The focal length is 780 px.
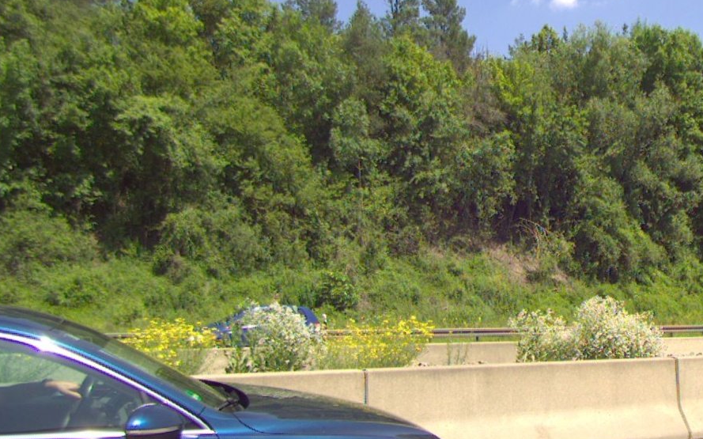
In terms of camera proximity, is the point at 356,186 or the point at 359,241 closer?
the point at 359,241

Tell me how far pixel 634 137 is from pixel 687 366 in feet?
133

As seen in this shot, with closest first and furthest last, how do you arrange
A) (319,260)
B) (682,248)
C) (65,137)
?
(65,137) → (319,260) → (682,248)

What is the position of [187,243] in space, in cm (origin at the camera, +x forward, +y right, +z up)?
(3351, -651, -101)

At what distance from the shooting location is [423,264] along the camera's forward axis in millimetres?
37341

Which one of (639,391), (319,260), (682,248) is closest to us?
(639,391)

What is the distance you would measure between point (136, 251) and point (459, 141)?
1618 centimetres

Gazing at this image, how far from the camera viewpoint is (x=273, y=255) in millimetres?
35076

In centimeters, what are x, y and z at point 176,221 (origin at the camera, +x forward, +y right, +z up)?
(3283, -676, -15)

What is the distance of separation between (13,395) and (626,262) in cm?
4210

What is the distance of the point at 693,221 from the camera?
46434mm

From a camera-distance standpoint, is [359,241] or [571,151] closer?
[359,241]

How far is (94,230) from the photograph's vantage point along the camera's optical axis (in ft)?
114

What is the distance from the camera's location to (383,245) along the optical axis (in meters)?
38.5

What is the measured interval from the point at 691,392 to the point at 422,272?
29041 mm

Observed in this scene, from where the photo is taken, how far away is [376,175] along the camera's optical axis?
39063 millimetres

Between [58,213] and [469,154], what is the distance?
1855 centimetres

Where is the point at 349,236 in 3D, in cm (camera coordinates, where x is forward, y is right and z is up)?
(3596, 0, -75)

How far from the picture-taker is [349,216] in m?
37.4

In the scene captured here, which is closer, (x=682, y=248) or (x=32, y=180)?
(x=32, y=180)

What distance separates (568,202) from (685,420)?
3591 cm

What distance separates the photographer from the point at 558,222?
4304 centimetres

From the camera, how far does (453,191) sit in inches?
1626
